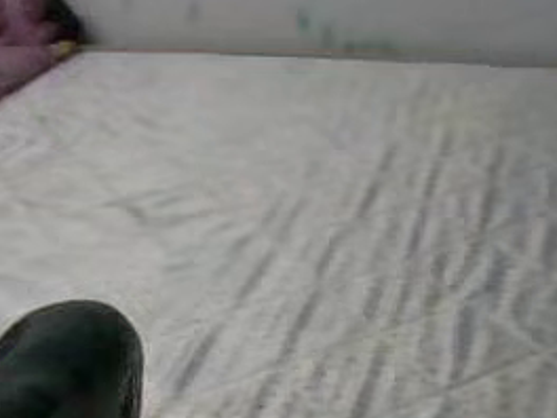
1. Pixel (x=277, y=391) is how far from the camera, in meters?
Close to 0.676 meters.
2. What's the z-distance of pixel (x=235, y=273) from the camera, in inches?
Around 33.2 inches.
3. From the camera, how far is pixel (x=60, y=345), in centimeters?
Its depth is about 8.8 centimeters.
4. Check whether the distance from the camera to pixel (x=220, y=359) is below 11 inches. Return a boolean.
False
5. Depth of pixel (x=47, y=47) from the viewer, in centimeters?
Approximately 148.9 centimeters.
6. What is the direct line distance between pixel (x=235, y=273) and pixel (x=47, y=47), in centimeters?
approx 79.6 centimeters
